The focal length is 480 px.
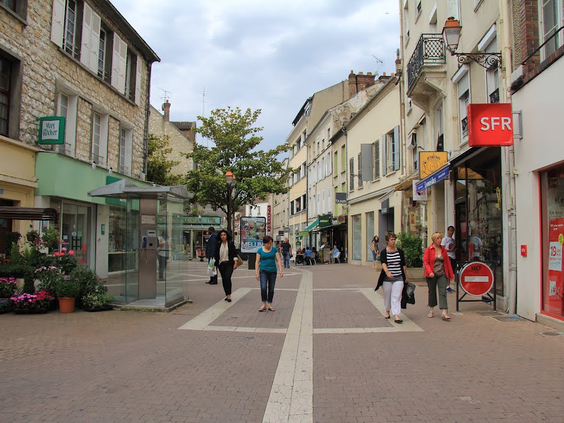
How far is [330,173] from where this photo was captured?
35.3 m

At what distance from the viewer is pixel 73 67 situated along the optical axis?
48.3ft

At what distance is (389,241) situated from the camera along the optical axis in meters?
8.47

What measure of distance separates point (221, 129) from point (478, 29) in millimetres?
17239

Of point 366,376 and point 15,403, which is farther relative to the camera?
point 366,376

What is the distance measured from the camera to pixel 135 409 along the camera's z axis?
4.15 metres

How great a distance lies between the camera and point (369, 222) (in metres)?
26.0

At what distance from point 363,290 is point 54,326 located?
8223 millimetres

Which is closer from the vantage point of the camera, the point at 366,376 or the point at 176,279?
the point at 366,376

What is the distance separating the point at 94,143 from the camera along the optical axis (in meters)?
16.5

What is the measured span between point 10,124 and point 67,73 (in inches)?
123

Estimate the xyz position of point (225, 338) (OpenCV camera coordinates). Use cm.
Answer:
(-85, 190, 719)

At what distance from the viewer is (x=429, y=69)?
14.4 metres

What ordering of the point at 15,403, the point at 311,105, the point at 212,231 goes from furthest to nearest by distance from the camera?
the point at 311,105, the point at 212,231, the point at 15,403

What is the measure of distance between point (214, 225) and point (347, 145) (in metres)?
9.82

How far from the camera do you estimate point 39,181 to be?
12800 mm

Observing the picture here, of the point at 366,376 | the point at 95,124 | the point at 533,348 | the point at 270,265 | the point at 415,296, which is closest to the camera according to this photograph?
the point at 366,376

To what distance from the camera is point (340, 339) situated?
714 cm

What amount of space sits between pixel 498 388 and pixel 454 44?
8.07m

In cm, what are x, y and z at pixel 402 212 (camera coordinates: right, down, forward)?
(503, 5, 1990)

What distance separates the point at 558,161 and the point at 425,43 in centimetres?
828

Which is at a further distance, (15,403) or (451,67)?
(451,67)

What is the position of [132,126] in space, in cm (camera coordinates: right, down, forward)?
(-597, -340, 1930)
